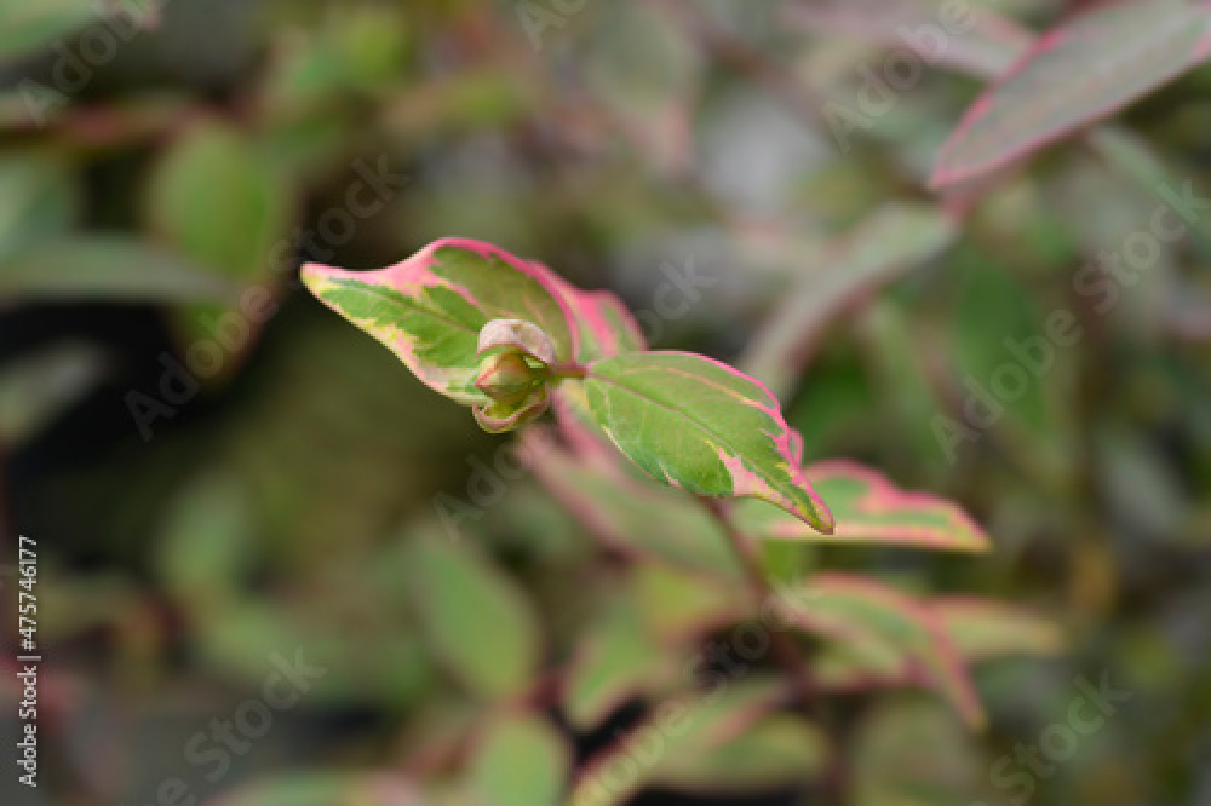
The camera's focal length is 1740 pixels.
Question: What's the depth to the flower bud @ column 512, row 412, in inches? Use a full sentence.
Answer: The camera sees the flower bud @ column 512, row 412 at a depth of 8.2 inches.

Question: Is it the case that the spot at column 982, row 56 lies farther from the camera than the leaf with pink margin @ column 446, row 308? (Y/N)
Answer: Y

Question: Which sits closer to the camera, the spot at column 674, row 620 or the spot at column 463, row 376, in this frame? Use a full sentence.
Answer: Measured from the camera, the closer of the spot at column 674, row 620 and the spot at column 463, row 376 is the spot at column 463, row 376.

Question: Depth of the spot at column 1093, row 93 from the viewer, in inches? Use a full sentence.
Answer: The spot at column 1093, row 93 has a depth from the camera of 9.5 inches.

Question: How far is it from the flower bud @ column 512, row 412 over to the leaf with pink margin @ column 446, row 308, in inches? Use a full sentence.
Answer: From the flower bud @ column 512, row 412 to the leaf with pink margin @ column 446, row 308 it is 0.7 inches.

